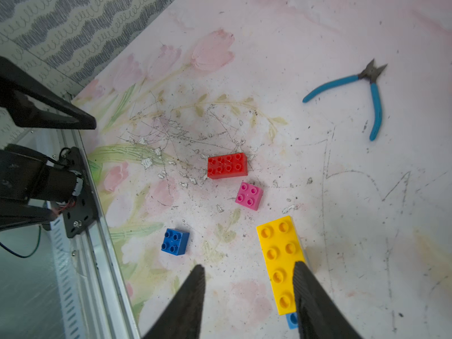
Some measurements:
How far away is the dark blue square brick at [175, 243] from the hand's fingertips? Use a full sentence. Measured from the fingertips, the dark blue square brick at [175, 243] is 23.6 centimetres away.
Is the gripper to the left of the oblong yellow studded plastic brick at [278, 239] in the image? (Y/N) Y
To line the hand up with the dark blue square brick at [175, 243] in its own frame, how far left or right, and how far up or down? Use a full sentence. Aligning the claw with the dark blue square brick at [175, 243] in the gripper's own frame takes 11.3 centimetres to the left and 14.3 centimetres down.
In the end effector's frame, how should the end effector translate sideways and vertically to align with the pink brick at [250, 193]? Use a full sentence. The sideways and vertical offset from the gripper's axis to the pink brick at [250, 193] is 0.3 centimetres to the right and 7.1 centimetres down.
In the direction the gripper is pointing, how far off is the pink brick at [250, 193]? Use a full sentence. Along where the gripper points, the separation between its tips and the pink brick at [250, 193] is 17.1 centimetres.
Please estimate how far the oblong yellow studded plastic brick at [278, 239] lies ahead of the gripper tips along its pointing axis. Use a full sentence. The forward distance from the fingertips along the gripper's axis to the oblong yellow studded plastic brick at [278, 239] is 5.6 centimetres.
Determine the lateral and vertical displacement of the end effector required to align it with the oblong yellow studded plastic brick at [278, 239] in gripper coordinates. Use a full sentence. To center the oblong yellow studded plastic brick at [278, 239] on the tool axis, the gripper moves 2.6 centimetres to the right and 3.6 centimetres down.
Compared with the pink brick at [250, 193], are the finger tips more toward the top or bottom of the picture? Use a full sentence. The finger tips are closer to the bottom edge than the pink brick at [250, 193].
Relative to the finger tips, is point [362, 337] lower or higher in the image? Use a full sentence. In the image, point [362, 337] appears lower than the finger tips.
